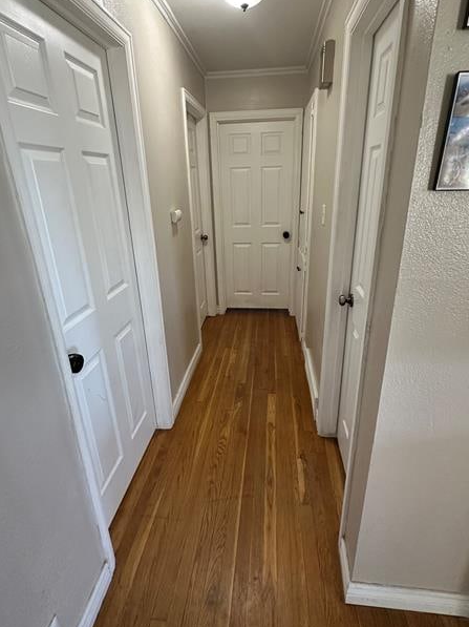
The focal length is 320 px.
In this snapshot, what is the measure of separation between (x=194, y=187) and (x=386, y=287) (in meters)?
2.46

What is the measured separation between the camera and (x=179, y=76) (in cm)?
207

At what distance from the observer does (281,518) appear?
4.96 feet

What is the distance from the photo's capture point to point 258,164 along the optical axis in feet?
10.0

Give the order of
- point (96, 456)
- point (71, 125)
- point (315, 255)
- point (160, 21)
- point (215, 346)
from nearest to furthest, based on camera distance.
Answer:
1. point (71, 125)
2. point (96, 456)
3. point (160, 21)
4. point (315, 255)
5. point (215, 346)

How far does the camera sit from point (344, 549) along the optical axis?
51.4 inches

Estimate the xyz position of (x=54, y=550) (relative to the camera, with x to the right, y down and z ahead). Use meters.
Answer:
(-0.53, 0.68, 0.97)

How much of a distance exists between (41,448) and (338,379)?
1431 millimetres

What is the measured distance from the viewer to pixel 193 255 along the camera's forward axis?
253 cm

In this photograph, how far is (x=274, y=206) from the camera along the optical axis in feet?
10.5

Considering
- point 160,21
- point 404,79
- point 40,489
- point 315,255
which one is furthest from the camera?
point 315,255

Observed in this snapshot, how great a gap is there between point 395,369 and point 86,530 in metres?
1.15

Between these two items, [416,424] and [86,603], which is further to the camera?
[86,603]

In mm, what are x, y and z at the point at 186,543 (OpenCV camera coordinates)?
(-207, 978, 1426)

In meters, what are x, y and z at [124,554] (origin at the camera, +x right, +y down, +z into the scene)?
(-0.46, 1.00, 1.40)

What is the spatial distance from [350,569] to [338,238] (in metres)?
1.34

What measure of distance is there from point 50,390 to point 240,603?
104 cm

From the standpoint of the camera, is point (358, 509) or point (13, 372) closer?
point (13, 372)

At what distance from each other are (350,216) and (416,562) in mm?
1351

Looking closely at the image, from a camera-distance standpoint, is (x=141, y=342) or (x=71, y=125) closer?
(x=71, y=125)

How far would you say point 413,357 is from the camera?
85cm

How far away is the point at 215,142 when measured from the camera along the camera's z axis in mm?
2987

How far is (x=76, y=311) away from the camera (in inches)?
46.1
